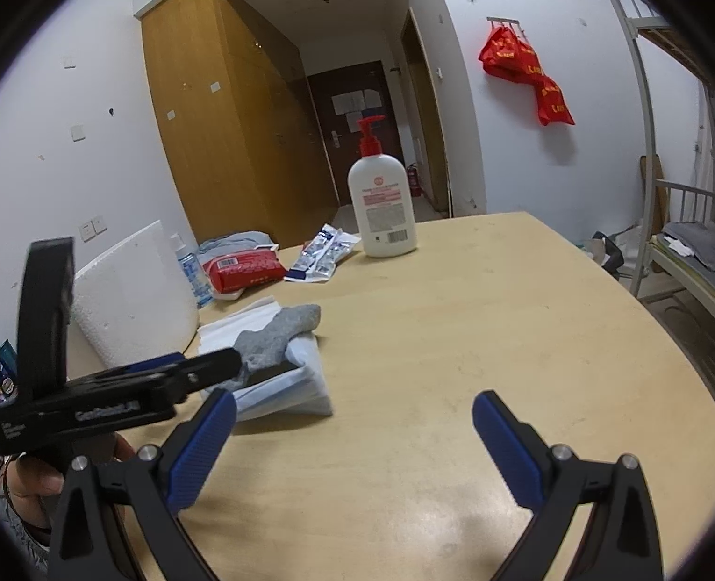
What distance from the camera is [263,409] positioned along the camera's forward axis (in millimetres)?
187

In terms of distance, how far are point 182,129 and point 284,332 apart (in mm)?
1868

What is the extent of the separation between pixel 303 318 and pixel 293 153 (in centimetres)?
244.6

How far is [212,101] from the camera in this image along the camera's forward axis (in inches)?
50.10

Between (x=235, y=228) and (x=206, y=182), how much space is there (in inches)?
14.48

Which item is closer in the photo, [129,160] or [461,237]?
[461,237]

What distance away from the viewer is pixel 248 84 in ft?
4.82

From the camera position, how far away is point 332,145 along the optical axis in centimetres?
366.5

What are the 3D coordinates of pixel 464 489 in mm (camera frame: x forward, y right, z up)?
(127, 63, -113)

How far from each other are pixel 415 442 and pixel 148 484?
0.521 ft

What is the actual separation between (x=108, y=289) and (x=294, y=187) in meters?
2.20

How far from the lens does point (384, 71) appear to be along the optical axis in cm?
306.1

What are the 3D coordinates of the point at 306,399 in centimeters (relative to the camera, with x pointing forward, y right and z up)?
(18.7, -3.5, -7.5)

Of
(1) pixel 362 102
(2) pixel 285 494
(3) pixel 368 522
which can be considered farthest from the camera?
(1) pixel 362 102

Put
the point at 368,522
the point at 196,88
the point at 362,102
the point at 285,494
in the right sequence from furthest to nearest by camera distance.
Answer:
1. the point at 362,102
2. the point at 196,88
3. the point at 285,494
4. the point at 368,522

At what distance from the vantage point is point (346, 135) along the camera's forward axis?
141.31 inches

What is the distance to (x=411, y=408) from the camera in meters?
0.19

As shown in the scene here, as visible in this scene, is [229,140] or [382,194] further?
[229,140]

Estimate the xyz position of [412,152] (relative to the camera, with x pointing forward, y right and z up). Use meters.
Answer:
(3.636, 0.773, 1.946)

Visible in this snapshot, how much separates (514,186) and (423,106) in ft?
5.42

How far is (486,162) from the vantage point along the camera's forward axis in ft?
4.31

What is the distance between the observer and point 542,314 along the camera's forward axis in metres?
0.24

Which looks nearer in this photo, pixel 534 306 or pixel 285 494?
pixel 285 494
